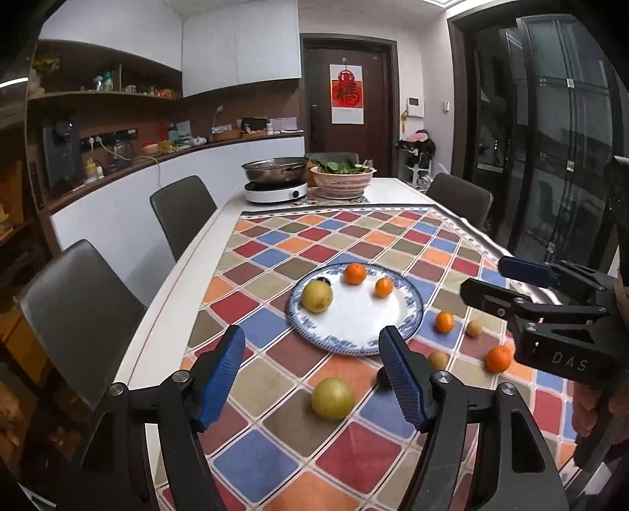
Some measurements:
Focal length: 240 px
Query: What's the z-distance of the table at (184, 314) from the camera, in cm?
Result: 37.8 cm
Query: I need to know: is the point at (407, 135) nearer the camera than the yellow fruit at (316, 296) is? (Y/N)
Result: N
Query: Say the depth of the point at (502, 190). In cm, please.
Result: 127.1 cm
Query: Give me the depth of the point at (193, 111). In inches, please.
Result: 67.6 in
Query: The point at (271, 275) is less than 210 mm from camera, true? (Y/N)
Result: N
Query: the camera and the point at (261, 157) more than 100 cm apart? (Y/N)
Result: Y
